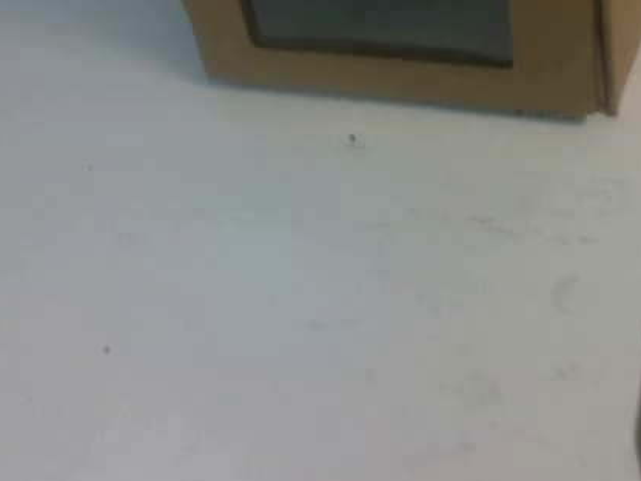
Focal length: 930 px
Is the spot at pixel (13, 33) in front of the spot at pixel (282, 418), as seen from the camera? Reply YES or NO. NO
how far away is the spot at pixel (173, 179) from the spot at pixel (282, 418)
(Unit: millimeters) 209 mm
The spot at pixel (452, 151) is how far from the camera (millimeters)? 547 mm
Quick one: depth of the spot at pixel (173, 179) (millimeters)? 605 mm
